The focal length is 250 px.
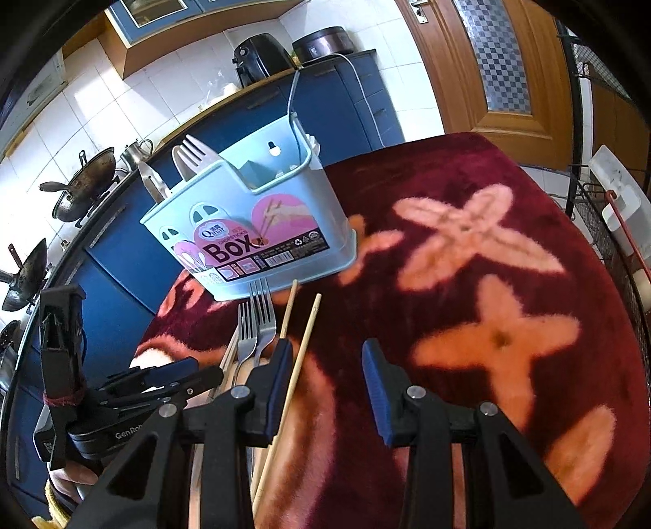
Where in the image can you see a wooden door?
(488, 61)

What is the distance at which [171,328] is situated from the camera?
0.954ft

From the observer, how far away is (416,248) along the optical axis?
0.210 meters

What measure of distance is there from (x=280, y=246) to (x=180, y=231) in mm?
103

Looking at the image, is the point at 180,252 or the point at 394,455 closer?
the point at 394,455

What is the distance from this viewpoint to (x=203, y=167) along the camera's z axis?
162mm

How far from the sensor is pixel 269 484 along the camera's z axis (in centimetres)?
12.2

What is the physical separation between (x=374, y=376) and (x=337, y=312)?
102mm

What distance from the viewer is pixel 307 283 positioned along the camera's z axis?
0.243 meters

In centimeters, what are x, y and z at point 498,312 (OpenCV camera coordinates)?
(11.2, 2.0, 13.4)

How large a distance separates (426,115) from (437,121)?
0.244 feet

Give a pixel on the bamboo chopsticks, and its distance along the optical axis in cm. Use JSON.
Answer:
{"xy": [305, 338], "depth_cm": 18.6}

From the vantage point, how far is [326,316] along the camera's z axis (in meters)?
0.199

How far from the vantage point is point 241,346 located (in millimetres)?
213

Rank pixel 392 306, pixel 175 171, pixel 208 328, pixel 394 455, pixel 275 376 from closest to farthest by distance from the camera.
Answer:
pixel 275 376, pixel 394 455, pixel 392 306, pixel 208 328, pixel 175 171

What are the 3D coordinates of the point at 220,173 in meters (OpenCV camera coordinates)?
(-0.080, -0.082, 0.164)

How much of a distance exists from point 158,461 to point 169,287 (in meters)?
0.766

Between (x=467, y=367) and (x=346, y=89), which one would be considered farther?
(x=346, y=89)

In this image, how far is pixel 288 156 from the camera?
21.1cm

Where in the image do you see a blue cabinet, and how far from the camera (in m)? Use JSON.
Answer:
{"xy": [326, 110], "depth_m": 0.903}
